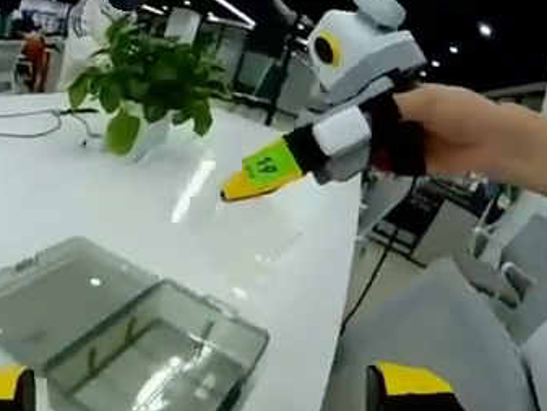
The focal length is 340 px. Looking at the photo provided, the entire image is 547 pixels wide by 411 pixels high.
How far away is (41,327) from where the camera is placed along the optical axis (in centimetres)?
21.1

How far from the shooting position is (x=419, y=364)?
0.278m

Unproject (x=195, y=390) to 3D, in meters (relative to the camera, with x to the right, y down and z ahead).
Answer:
(-0.060, 0.157, 0.254)

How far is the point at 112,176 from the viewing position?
1.913 feet

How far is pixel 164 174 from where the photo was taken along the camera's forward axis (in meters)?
0.685

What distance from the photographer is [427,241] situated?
2.997 meters

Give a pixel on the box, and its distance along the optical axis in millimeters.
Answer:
(119, 350), 256 millimeters

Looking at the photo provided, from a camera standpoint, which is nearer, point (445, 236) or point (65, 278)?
point (65, 278)

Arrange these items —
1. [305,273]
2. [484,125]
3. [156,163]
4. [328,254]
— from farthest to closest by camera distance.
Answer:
[156,163], [328,254], [305,273], [484,125]

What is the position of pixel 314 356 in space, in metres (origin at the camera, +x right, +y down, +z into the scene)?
(0.051, 0.165, 0.355)

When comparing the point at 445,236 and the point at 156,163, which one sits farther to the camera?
the point at 445,236

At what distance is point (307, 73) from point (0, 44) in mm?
4570

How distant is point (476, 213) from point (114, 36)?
304.6cm

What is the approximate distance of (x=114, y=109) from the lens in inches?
24.40

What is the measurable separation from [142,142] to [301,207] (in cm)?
39.2

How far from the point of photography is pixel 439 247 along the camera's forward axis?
292.7 centimetres

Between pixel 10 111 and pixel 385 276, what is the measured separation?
2545 millimetres

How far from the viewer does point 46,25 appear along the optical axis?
3.766 m
